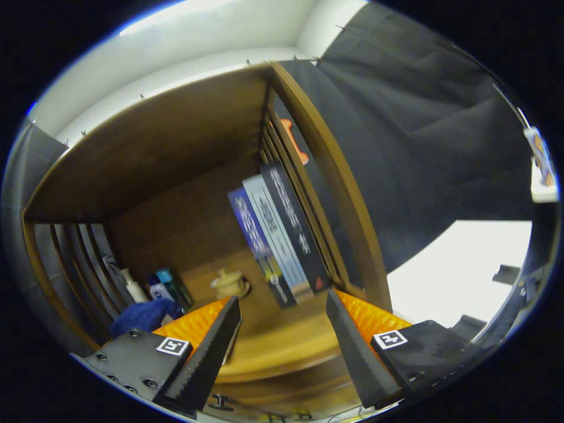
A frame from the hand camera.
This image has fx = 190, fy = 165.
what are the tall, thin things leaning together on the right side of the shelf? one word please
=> books
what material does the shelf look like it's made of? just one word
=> wood
The blue cloth at <145, 314> and the small cream lidded jar at <231, 283>: distance?
=> 20.6 cm.
Report the depth value at the small cream lidded jar at <231, 283>.
=> 37.7 cm.
Depth check: which is nearer the camera, the spot at <133, 288> or the blue cloth at <145, 314>?
=> The blue cloth.
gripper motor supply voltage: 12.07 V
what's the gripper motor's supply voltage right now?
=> 12.07 volts
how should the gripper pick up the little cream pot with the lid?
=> grip it gently around the body and keep it upright so the lid doesn't fall off.
Could you tell me how far apart the spot at <133, 288> and the spot at pixel <166, 241> really are?
=> 18.1 cm.
